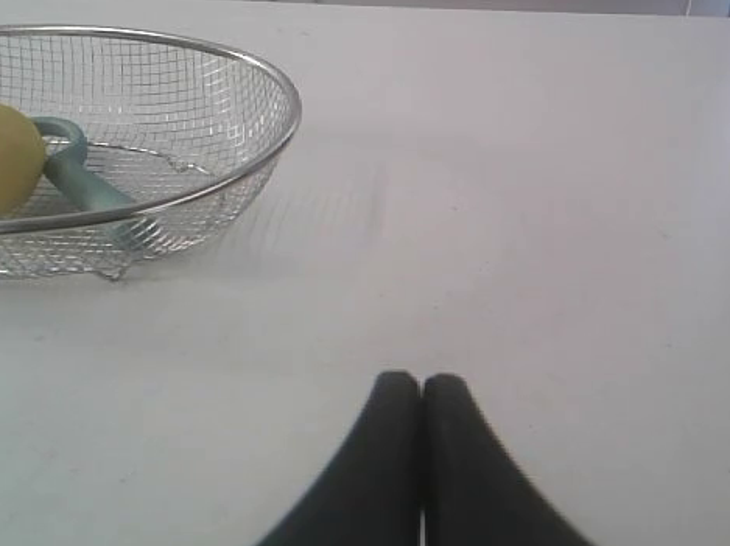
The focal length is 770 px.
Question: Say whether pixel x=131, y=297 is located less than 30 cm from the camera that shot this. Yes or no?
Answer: No

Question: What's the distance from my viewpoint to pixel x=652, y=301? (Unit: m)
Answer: Roughly 0.371 m.

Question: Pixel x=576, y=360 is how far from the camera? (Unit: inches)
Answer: 13.5 in.

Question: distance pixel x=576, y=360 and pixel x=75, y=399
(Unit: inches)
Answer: I'd say 8.5 in.

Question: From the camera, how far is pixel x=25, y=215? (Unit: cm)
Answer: Roughly 43.8 cm from the viewpoint.

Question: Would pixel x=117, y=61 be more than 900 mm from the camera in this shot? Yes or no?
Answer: No

